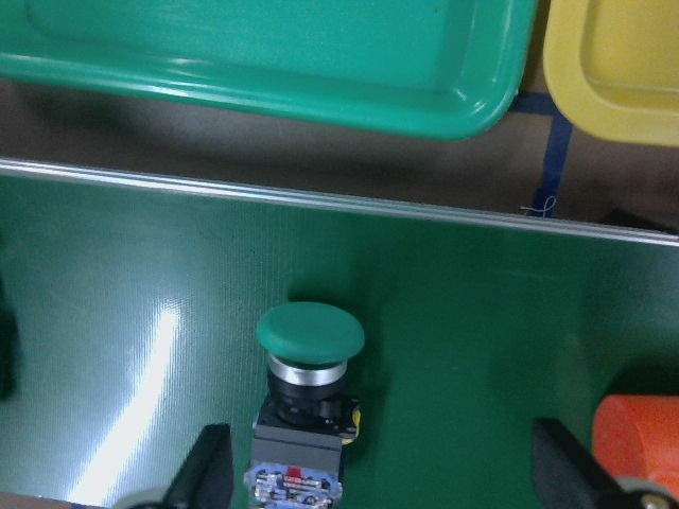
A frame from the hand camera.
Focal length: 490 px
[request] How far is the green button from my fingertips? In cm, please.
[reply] 4.0
